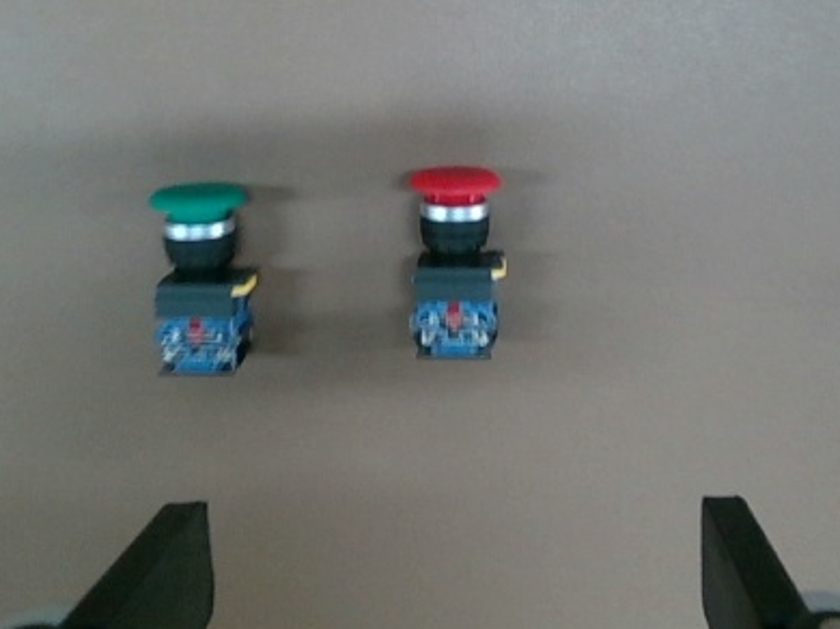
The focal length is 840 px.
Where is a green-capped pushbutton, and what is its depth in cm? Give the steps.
Location: (201, 222)
Opposite edges: (198, 184), (198, 270)
Apparent size = 270 - 184 = 86 px
True size ≈ 3.7 cm
Distance = focal length · true size / apparent size = 840 · 3.7 / 86 = 36.1 cm
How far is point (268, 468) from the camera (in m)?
0.398
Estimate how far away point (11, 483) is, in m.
0.398
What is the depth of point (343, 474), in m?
0.399
